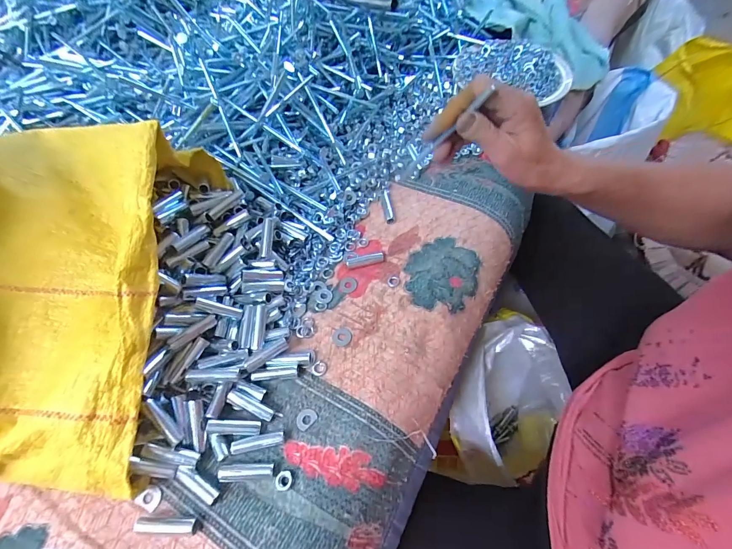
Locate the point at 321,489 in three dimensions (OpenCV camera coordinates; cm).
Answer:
(-3.5, 17.2, 27.0)

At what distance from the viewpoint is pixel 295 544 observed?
252 mm

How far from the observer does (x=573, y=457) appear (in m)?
0.31

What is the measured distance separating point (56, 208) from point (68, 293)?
8.6cm

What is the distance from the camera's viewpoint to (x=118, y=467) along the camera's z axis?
0.24 meters

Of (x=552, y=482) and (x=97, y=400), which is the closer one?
(x=97, y=400)

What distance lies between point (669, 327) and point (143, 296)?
1.361 ft

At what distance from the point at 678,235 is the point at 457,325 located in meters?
0.24

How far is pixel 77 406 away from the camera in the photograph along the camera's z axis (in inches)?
9.37

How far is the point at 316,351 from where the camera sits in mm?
336

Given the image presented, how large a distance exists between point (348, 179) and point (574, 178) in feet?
0.82

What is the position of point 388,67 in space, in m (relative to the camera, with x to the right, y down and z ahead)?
(0.035, -0.319, 0.523)

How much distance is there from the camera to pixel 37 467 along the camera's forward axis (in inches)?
9.80

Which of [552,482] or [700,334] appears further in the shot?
[552,482]

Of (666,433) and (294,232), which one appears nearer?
(666,433)

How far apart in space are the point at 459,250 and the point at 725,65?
3.018ft

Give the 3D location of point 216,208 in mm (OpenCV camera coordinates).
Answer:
(-157, -69, 357)

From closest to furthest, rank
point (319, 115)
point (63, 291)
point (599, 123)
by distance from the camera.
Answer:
1. point (63, 291)
2. point (319, 115)
3. point (599, 123)

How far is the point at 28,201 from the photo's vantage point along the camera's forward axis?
0.30 m

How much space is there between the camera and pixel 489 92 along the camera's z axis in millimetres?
274

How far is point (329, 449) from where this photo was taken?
0.937 ft

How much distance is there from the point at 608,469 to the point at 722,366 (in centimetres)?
12.3

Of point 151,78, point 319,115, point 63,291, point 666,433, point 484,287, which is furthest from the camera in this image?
point 151,78
